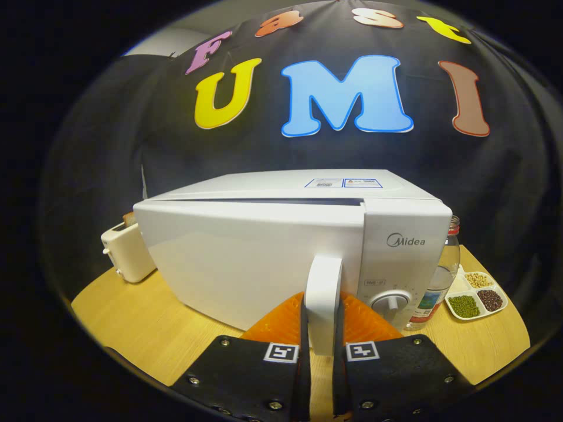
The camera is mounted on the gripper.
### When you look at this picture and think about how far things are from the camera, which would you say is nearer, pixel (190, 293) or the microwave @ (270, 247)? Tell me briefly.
Should be the microwave @ (270, 247).

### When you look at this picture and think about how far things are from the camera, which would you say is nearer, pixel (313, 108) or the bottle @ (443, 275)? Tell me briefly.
Should be the bottle @ (443, 275).

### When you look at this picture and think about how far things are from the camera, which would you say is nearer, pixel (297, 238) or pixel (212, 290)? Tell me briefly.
Should be pixel (297, 238).

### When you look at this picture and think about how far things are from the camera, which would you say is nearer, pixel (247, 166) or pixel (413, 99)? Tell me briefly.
Should be pixel (413, 99).

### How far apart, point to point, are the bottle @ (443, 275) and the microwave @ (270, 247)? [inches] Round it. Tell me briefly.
About 8in apart.

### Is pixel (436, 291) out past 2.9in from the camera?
yes

